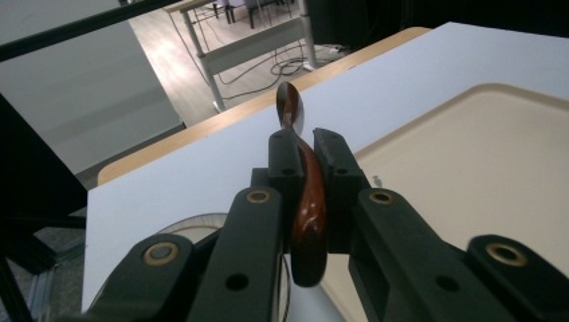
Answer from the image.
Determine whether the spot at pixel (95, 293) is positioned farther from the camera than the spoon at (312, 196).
yes
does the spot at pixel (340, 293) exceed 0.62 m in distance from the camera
no
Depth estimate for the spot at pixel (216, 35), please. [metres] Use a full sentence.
From the lens, the spot at pixel (216, 35) is about 3.080 m away.
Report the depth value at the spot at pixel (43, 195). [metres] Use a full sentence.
The camera sees the spot at pixel (43, 195) at a depth of 1.171 m.
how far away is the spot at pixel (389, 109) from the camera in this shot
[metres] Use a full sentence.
The distance between the camera and the spot at pixel (389, 109) comes out to 0.448 m.
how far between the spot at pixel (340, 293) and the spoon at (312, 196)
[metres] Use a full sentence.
The direct distance between the spot at pixel (340, 293) and the spoon at (312, 196) works out to 0.198 m.
